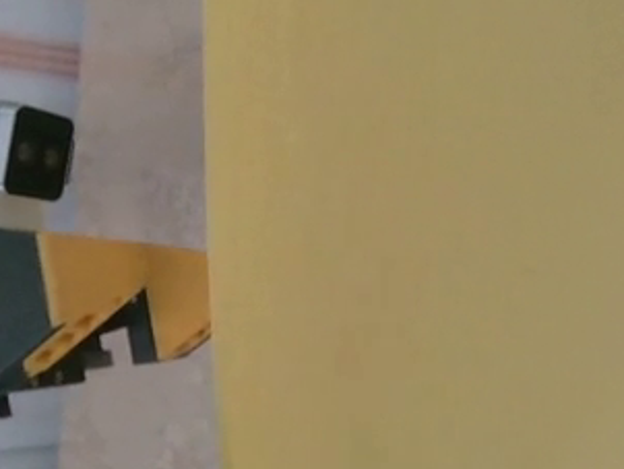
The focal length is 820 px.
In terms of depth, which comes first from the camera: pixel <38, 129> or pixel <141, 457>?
I'd say pixel <38, 129>.

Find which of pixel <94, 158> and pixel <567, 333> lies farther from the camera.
Pixel <94, 158> lies farther out.

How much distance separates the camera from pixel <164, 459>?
Around 597 mm.

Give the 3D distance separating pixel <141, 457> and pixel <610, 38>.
473 mm

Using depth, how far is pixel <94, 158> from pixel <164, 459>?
I get 284 mm.

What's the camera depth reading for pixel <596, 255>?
About 301 mm from the camera.

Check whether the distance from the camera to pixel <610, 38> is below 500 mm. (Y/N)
Y

